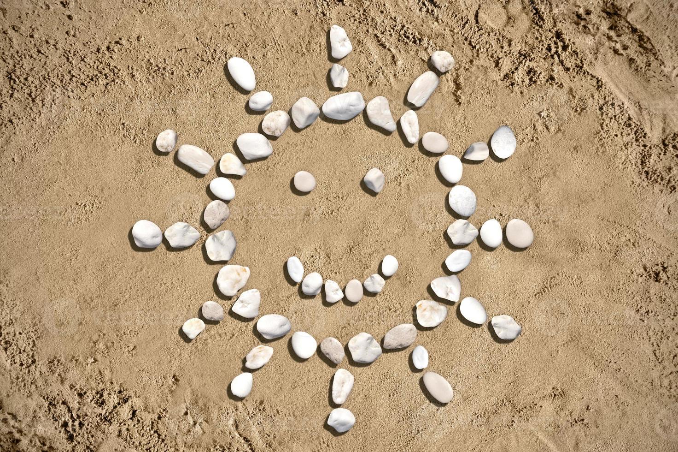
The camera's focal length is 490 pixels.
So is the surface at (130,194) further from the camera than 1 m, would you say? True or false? False
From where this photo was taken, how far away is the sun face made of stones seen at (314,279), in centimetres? I'd say 67.7 cm.
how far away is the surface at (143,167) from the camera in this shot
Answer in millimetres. Looks like 676 mm.
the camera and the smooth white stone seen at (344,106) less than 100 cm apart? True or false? True
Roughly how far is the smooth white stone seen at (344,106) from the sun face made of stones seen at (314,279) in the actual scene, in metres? Just about 0.242 m.
